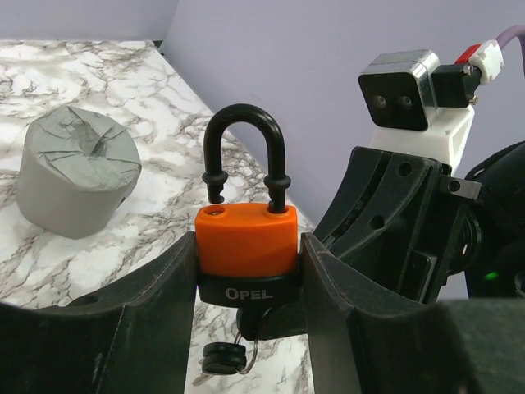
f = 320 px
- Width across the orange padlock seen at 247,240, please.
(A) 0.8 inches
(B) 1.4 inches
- (B)
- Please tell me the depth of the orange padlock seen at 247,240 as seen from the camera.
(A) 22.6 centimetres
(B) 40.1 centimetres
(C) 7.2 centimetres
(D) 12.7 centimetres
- (D)
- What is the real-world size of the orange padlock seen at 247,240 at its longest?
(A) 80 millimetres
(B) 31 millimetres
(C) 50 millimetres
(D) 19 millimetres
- (A)
